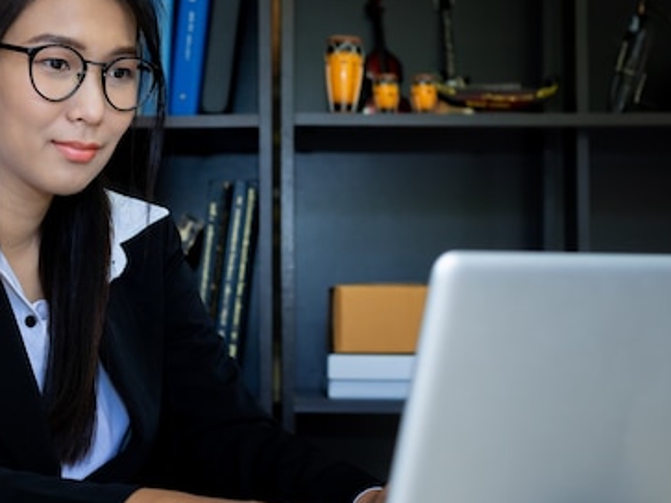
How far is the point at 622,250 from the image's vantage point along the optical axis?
2716 mm

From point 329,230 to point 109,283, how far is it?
3.36 ft

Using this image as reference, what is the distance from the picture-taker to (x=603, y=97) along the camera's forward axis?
2.78m

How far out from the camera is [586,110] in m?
2.44

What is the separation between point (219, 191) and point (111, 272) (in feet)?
2.55

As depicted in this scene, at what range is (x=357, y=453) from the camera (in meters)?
2.75

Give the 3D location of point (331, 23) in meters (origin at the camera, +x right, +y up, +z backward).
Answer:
(-0.01, 0.43, -2.75)

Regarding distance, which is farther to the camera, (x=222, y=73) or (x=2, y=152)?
(x=222, y=73)

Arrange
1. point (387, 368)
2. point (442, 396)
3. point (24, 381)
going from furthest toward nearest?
1. point (387, 368)
2. point (24, 381)
3. point (442, 396)

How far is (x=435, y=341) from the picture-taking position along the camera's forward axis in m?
0.75

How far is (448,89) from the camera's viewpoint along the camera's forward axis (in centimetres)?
252

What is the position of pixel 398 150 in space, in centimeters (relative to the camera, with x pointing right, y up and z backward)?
(12, 19, -275)

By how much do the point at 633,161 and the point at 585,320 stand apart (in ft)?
6.65

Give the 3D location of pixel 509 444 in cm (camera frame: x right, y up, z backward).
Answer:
(10, -11, -81)

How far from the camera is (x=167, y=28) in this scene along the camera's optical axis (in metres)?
2.41

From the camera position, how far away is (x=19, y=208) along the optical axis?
1732mm

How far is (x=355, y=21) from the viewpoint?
275 centimetres

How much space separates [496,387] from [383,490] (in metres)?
0.60

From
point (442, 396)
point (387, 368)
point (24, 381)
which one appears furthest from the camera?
point (387, 368)

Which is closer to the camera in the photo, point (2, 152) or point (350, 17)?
point (2, 152)

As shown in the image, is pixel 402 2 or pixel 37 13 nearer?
pixel 37 13

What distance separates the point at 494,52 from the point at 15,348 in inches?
56.6

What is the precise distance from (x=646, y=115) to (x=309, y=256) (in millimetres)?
687
